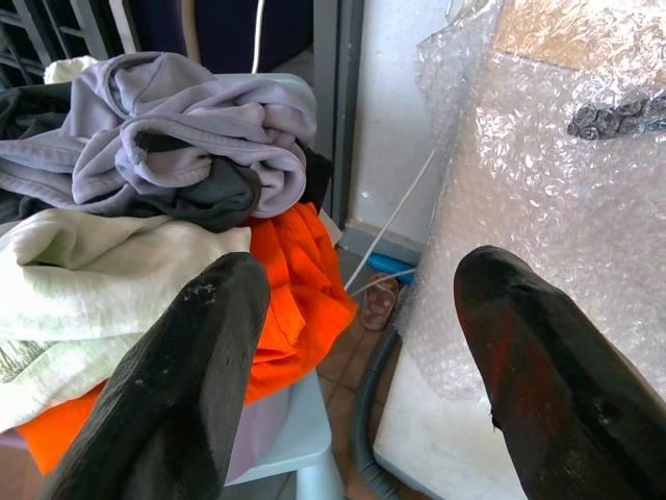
Is the grey-lilac garment at <176, 135> less than 70 centimetres out from the lens?
yes
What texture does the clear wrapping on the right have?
shiny and bubbly
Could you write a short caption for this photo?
Two dark gripper fingers reach out between a pile of crumpled clothes and an object covered in bubble wrap.
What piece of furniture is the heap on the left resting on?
chair
Is the gap between the camera and the surface at <585, 205> smaller than 60 centimetres?
yes
How far back from the lens is the surface at <399, 298> in cm? Reply in plain English.
The distance from the camera to the surface at <399, 298> is 105.6 centimetres.
